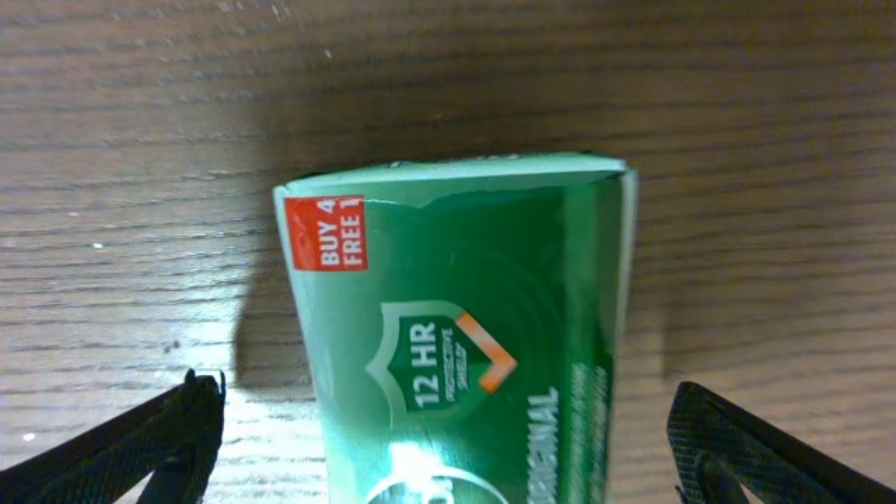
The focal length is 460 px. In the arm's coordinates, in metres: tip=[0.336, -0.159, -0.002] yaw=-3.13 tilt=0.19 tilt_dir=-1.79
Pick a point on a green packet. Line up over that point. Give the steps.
Green packet: at (458, 256)
Where the gripper would land: (442, 416)
Error right in the image ~ 0.001 m
Error up in the image ~ 0.039 m
Image right, in the arm's axes = (cos(yaw), sin(yaw)) = (cos(-3.13), sin(-3.13)) = (-1.000, -0.012)
Image up, in the arm's axes = (-sin(yaw), cos(yaw)) = (0.012, -1.000)
Move = error right * image right + error up * image up = 0.001 * (-1.000, -0.012) + 0.039 * (0.012, -1.000) = (-0.001, -0.039) m
Goal = tip + move = (0.336, -0.159) + (-0.001, -0.039) = (0.335, -0.198) m
Length of the move = sqrt((-0.001)**2 + (-0.039)**2) = 0.039 m
Lined up before moving (within 0.02 m)? 0.039 >= 0.02, so no
